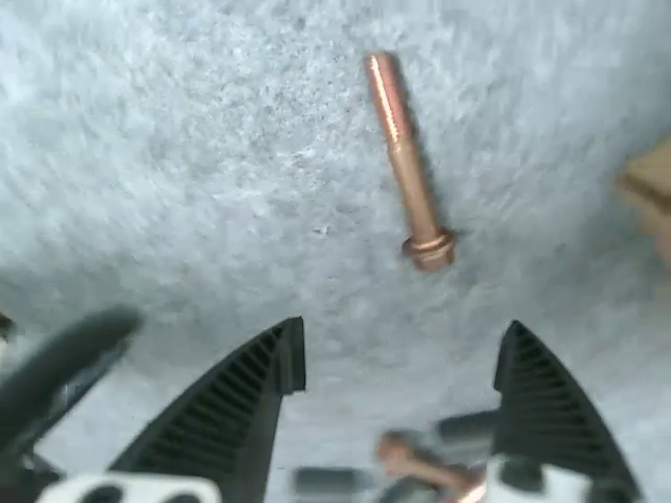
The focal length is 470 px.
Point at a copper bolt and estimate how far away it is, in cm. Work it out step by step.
Pixel: (408, 157)
Edges: (388, 52), (435, 271)
Apparent size = sqrt((435 - 388)^2 + (271 - 52)^2) = 224 px
True size: about 7.8 cm
Depth = focal length * true size / apparent size = 470 * 7.8 / 224 = 16.4 cm
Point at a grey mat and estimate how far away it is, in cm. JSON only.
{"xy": [157, 125], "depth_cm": 16.4}
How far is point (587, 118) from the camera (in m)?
0.156
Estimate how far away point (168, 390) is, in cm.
22.0
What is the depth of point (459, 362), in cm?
20.3
